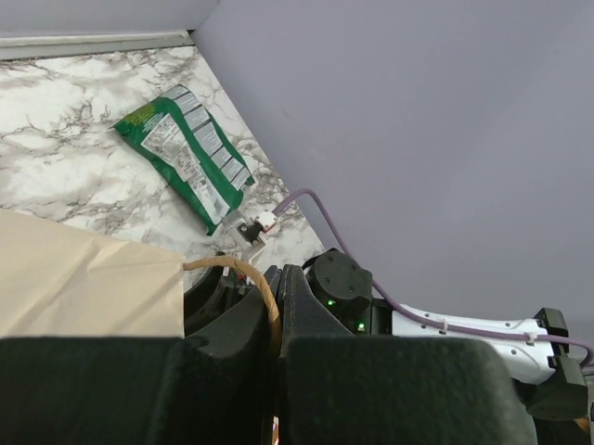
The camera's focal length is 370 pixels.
In camera coordinates, the surface at 46,120 has a depth of 47.8 cm.
The distance between the lens and the surface at 184,133 is 59.2 cm.
Of the surface at 354,190 and the surface at 141,79, the camera is closer to the surface at 141,79.
Between the surface at 518,336 and the surface at 219,386, the one more in the foreground is the surface at 219,386.
The surface at 336,83 lies at roughly 72.9 cm from the camera.
Going straight from the surface at 219,386 to the surface at 518,336 covers 46.1 cm.
